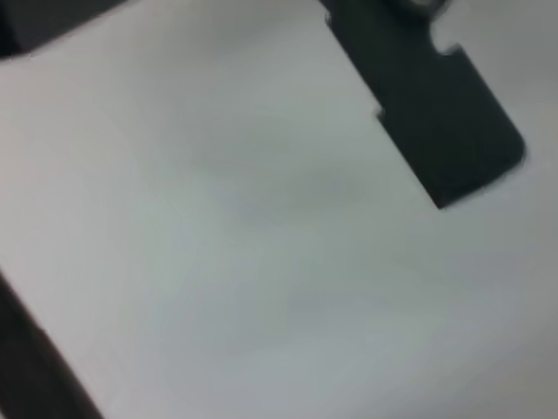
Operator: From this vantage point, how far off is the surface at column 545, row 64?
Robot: Approximately 231 millimeters
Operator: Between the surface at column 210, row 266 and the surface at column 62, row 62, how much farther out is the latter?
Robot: Approximately 35 millimeters
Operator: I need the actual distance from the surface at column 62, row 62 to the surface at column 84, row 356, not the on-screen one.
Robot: Approximately 101 millimeters
